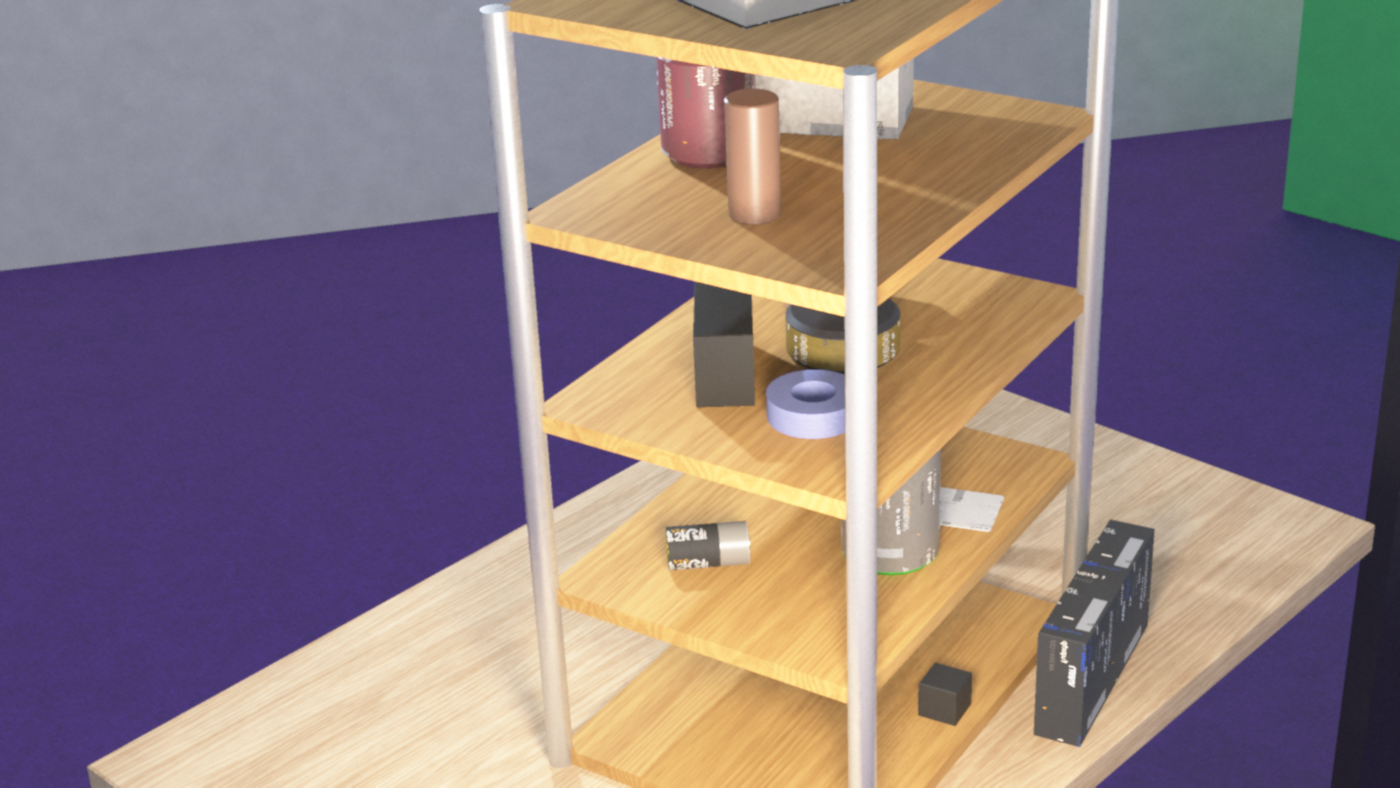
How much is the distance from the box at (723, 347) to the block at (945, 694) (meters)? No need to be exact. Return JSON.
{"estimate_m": 0.4}
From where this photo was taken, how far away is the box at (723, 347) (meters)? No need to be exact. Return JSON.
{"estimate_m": 1.5}
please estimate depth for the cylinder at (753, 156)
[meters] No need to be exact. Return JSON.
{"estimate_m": 1.4}
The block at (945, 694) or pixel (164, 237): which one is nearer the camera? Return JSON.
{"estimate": "block at (945, 694)"}
